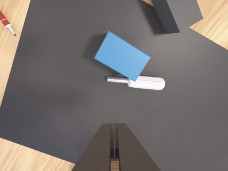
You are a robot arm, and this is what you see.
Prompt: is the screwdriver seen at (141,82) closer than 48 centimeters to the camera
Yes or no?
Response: yes

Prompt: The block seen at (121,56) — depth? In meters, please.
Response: 0.158 meters

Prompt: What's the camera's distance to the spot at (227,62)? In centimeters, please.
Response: 21.6 centimeters

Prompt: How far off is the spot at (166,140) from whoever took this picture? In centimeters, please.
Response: 25.7 centimeters

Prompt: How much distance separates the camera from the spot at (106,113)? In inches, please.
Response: 9.3 inches

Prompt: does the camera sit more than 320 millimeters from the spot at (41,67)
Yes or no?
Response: no

